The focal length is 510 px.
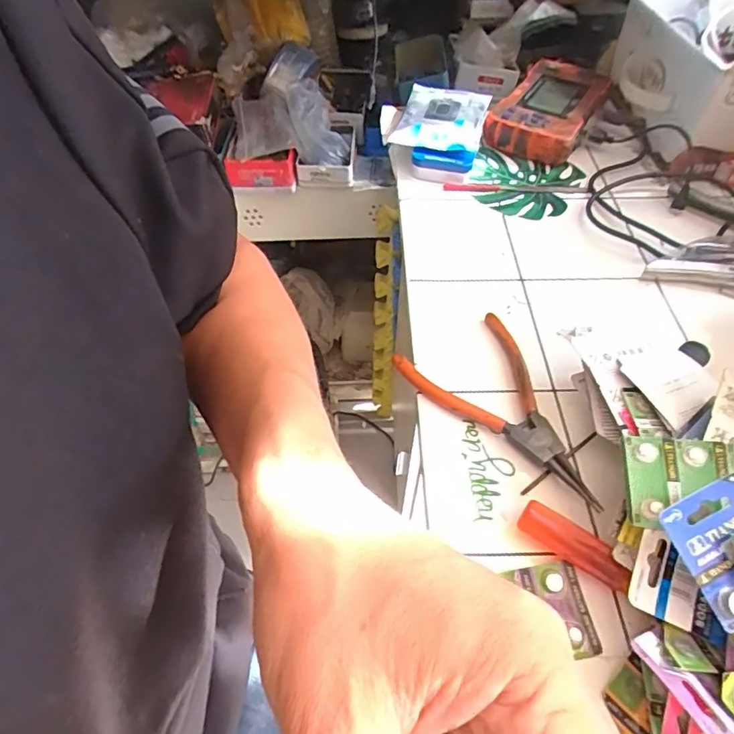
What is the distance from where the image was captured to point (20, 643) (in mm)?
156

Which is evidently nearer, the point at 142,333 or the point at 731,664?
the point at 142,333

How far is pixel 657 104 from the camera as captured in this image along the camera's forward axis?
540 mm

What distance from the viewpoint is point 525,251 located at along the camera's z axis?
0.473m

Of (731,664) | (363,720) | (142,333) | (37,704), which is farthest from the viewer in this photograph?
(731,664)

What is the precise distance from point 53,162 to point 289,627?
15.8cm

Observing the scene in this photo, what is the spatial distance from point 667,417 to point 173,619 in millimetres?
298

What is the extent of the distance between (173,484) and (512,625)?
0.478 feet

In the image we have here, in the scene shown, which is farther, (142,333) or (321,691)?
(142,333)

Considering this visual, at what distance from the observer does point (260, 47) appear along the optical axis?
33.33 inches

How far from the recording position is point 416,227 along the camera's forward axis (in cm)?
49.7

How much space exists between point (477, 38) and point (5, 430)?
0.766 metres

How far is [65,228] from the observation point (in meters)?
0.170

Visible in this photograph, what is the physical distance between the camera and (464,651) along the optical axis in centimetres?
12.2

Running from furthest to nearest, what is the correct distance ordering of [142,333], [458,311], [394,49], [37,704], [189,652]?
[394,49], [458,311], [189,652], [142,333], [37,704]

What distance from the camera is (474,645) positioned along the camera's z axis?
122 mm

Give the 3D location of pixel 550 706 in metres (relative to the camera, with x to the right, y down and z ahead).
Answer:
(0.042, 0.078, 0.117)

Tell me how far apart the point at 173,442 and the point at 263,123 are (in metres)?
0.660

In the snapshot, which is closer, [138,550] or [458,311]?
[138,550]

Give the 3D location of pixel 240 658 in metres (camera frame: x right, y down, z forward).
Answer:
(-0.089, 0.206, 0.359)

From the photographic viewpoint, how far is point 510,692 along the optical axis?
0.393 feet

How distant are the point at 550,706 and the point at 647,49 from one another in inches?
25.99

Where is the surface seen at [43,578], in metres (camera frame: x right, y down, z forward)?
(-0.106, 0.070, 0.168)
